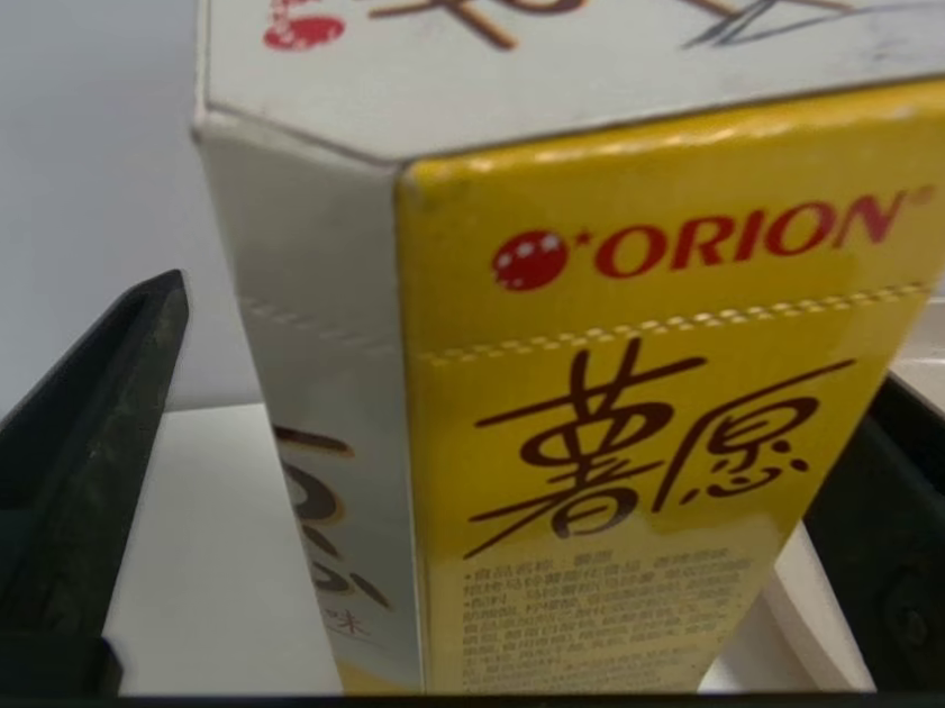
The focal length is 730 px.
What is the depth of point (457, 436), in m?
0.06
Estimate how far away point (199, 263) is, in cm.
26.2
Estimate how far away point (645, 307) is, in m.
0.05
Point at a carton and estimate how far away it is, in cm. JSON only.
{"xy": [608, 130], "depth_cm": 4.3}
